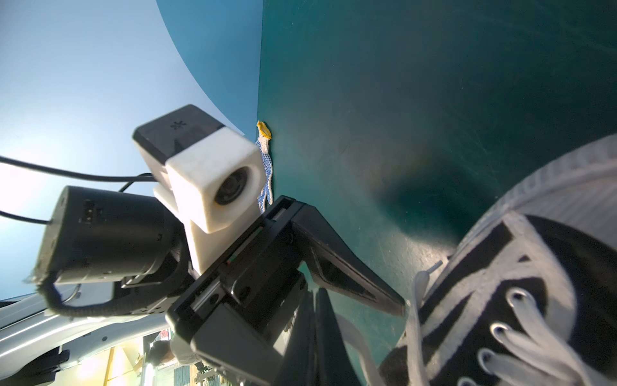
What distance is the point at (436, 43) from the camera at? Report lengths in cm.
15.0 cm.

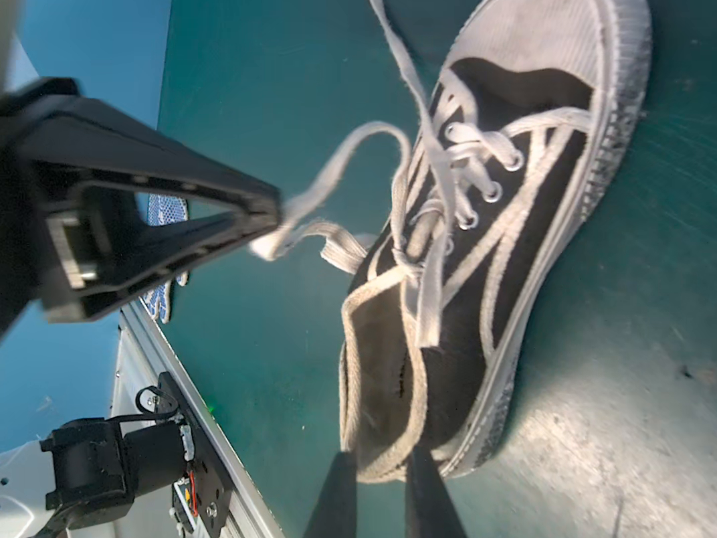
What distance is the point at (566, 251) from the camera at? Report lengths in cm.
21.4 cm.

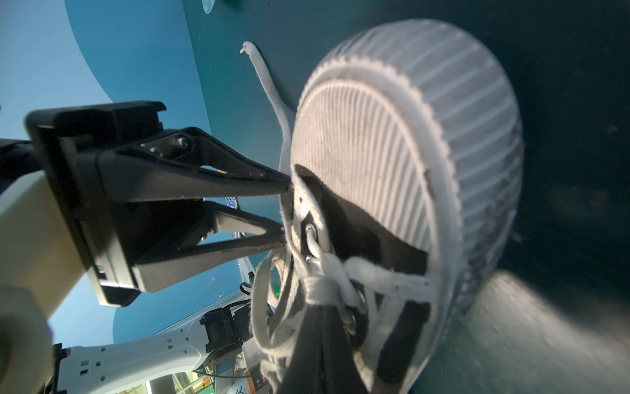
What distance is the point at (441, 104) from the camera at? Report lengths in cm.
4.9 cm.

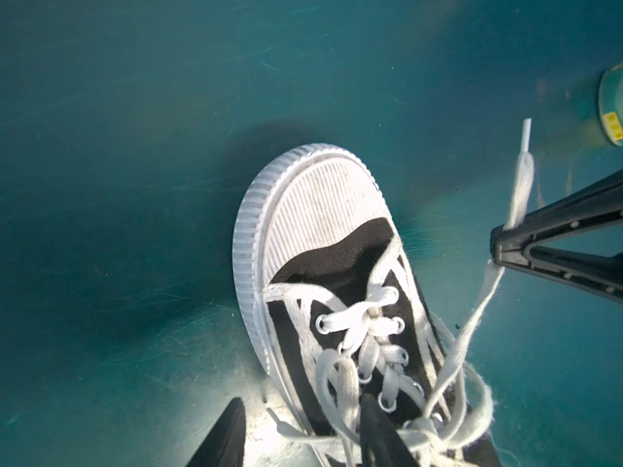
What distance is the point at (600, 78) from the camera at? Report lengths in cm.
29.9 cm.

